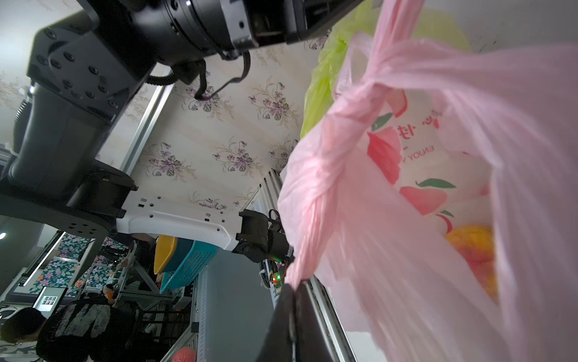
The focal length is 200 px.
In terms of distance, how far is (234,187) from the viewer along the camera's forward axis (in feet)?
2.421

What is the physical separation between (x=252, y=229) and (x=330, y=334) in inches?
8.67

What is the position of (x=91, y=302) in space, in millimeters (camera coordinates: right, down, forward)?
(-1910, 1089, 1932)

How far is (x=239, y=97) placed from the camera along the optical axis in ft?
1.949

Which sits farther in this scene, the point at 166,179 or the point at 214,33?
the point at 166,179

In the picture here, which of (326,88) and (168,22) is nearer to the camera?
(168,22)

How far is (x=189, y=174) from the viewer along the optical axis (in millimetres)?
664

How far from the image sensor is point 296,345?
0.062m

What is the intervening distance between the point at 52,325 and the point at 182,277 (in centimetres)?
191.5

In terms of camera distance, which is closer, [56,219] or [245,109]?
[56,219]

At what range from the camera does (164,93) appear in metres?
0.506

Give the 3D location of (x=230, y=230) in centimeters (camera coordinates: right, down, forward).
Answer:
(-11.5, 8.9, 38.5)

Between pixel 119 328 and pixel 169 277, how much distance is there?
1790 millimetres

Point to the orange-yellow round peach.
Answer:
[472,247]

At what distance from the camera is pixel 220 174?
2.291ft

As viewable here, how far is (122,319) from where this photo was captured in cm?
197.6

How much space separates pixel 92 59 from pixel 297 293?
20.4 centimetres

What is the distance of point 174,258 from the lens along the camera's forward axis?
758 millimetres
